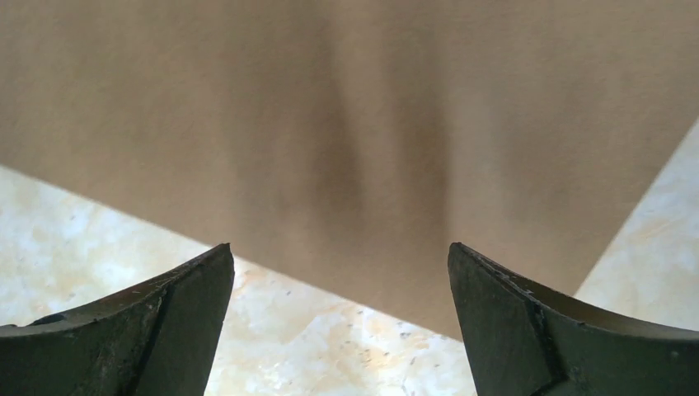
Operator: nearer the camera? pixel 354,357 or pixel 480,73
(a) pixel 480,73
(b) pixel 354,357
Robot: a
Operator: What's the camera depth reading for pixel 247,295?
(a) 19.2 cm
(b) 29.4 cm
(c) 44.9 cm
(d) 12.6 cm
Robot: a
Operator: If you measured straight from pixel 555,248 to pixel 354,357 with a ruler, what would you get?
(a) 12.0 cm
(b) 21.4 cm
(c) 6.7 cm
(d) 38.2 cm
Robot: a
Operator: What distance separates pixel 180,42 from the camera?
(a) 15.4 cm
(b) 25.1 cm
(c) 40.8 cm
Robot: a
Operator: how far away is pixel 555,239 from the camera in this shot
(a) 32.9 cm
(b) 16.9 cm
Robot: b
Operator: Find the distance between pixel 479,177 and the camera.
(a) 8.1 cm
(b) 32.5 cm
(c) 16.2 cm
(d) 65.0 cm
Robot: c
Operator: Camera distance of pixel 555,248?
(a) 17.0 cm
(b) 36.9 cm
Robot: a
